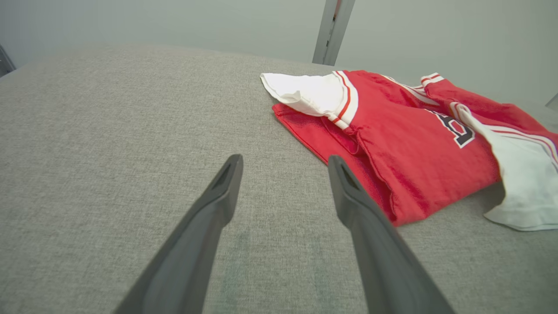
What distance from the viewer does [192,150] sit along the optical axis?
18.4 centimetres

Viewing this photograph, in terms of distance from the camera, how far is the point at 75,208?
0.137 m

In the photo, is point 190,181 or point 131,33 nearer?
point 190,181

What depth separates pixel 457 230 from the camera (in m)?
0.165

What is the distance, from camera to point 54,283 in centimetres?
10.8

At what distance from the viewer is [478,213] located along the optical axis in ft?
0.584

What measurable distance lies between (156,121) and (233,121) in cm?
7.4

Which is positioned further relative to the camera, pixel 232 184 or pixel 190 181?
pixel 190 181

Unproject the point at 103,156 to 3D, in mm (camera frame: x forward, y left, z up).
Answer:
(168, 144, -6)

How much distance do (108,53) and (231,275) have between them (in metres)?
0.365

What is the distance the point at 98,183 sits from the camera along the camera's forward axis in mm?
151

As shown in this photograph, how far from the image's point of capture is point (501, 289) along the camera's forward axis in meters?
0.139

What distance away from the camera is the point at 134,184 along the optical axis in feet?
0.509

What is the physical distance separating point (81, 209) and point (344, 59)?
705 mm

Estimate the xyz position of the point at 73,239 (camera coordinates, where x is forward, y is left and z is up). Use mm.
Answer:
(124, 128, -56)

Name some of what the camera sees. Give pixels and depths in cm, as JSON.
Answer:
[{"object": "garment", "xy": [405, 144], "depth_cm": 18.6}]

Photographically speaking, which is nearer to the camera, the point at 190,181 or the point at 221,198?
the point at 221,198

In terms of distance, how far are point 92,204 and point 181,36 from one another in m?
0.591
